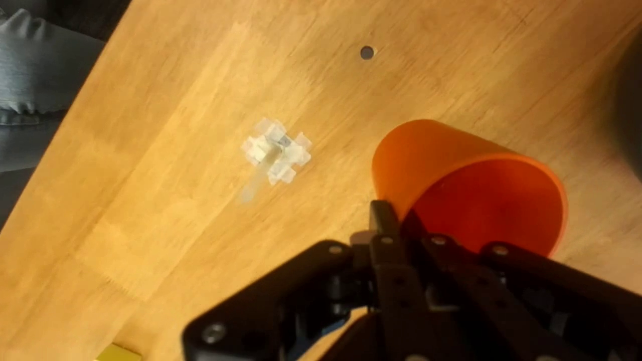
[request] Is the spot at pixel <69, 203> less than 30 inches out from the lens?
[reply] yes
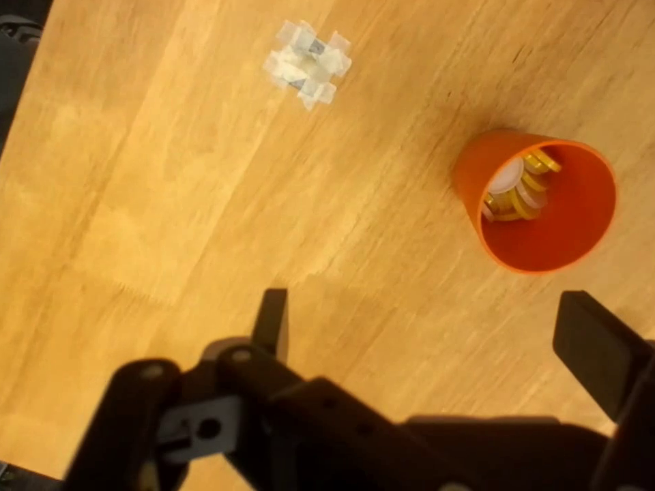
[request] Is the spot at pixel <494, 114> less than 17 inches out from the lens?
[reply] yes
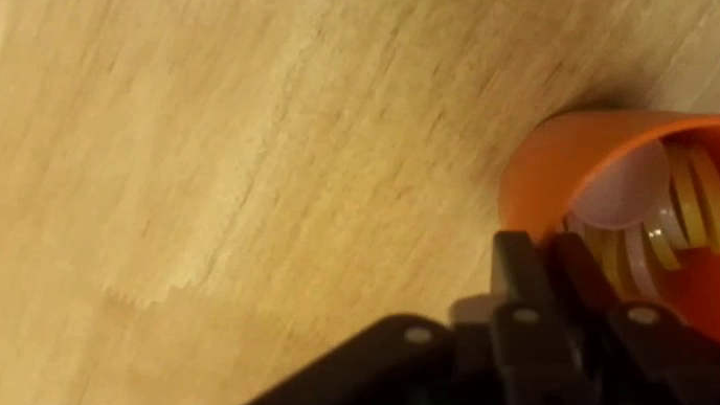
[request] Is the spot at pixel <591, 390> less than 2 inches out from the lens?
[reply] no
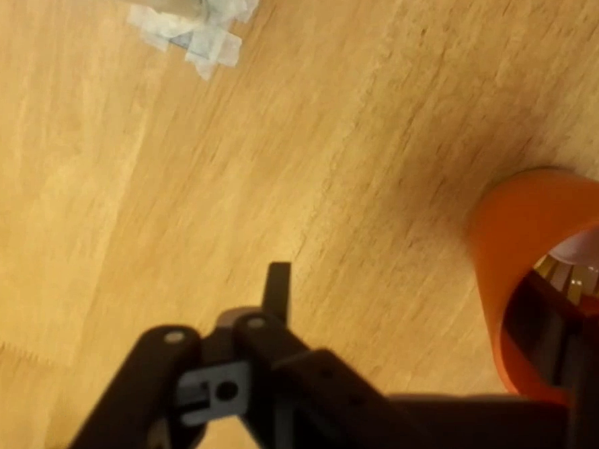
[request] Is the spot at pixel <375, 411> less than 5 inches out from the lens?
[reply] yes
